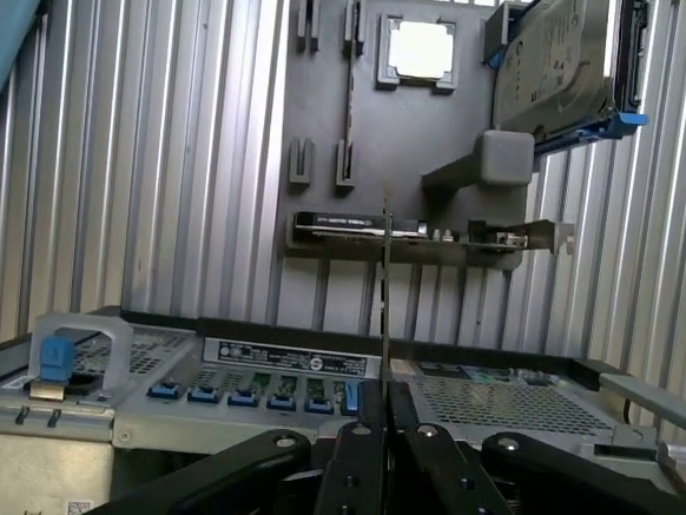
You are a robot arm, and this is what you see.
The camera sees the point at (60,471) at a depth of 8.6 in.
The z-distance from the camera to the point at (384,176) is 14.9 in.
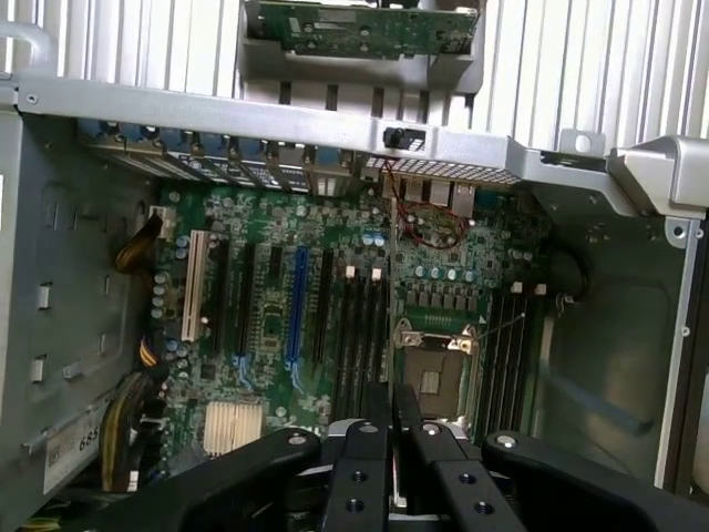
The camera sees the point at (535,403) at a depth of 14.7 in.
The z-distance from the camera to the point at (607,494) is 3.2 in.
